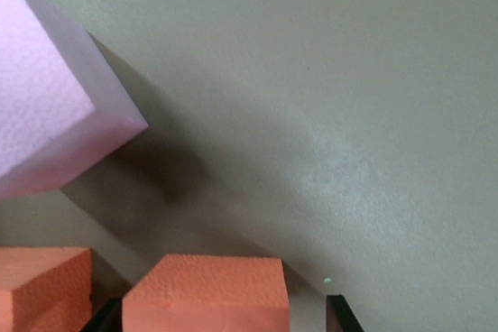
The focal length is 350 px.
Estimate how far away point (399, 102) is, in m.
0.174
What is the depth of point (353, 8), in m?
0.173
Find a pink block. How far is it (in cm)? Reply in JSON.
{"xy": [46, 109], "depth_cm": 11.7}
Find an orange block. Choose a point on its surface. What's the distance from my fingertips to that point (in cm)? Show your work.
Where the fingertips would meet: pixel (227, 301), depth ≈ 16.4 cm
Orange block: pixel (205, 318), depth ≈ 12.5 cm
Ahead = object depth - fingertip depth = 12.5 - 16.4 = -3.9 cm
Right of the fingertips ≈ -0.5 cm
Down from the fingertips ≈ -0.8 cm
Straight-line distance = sqrt(ahead^2 + right^2 + down^2) = sqrt((-3.9)^2 + (-0.5)^2 + (-0.8)^2) = 4.0 cm
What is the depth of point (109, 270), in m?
0.182
